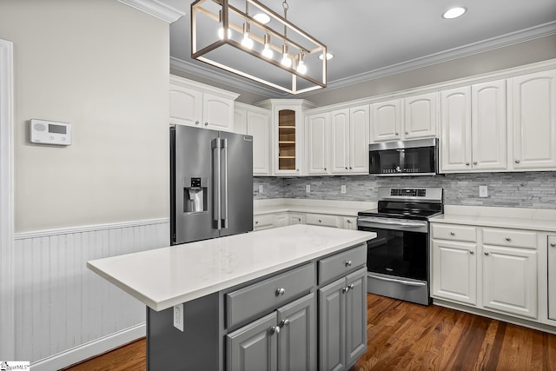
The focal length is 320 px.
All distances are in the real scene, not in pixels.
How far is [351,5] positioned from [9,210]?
2.83m

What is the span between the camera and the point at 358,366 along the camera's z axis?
2.15 m

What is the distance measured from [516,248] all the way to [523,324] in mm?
671

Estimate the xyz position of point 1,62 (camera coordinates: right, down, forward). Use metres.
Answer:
(-1.64, -0.73, 1.88)

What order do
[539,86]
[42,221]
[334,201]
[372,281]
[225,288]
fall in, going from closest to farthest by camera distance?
[225,288] → [42,221] → [539,86] → [372,281] → [334,201]

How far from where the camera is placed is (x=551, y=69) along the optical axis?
8.98 ft

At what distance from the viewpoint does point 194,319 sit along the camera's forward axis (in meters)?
1.31

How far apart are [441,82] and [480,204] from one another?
1.42 meters

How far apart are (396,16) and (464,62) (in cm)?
124

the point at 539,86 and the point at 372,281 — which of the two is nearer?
the point at 539,86

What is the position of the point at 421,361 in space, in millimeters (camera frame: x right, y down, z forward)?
(998, 1218, 2199)

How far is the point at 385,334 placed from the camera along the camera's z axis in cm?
259

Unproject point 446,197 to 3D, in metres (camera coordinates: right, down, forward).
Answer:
(1.89, 0.14, 3.56)

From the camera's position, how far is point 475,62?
3406 millimetres

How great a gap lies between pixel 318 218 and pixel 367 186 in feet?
2.60

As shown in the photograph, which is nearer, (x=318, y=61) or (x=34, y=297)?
(x=34, y=297)

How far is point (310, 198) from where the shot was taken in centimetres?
482

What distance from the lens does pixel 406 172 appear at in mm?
3533

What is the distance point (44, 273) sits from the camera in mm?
2074

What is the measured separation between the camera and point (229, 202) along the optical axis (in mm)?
3146

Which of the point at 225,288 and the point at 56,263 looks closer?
the point at 225,288

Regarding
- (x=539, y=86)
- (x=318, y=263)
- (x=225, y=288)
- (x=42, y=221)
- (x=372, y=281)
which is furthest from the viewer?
(x=372, y=281)

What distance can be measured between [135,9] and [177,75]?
4.33ft
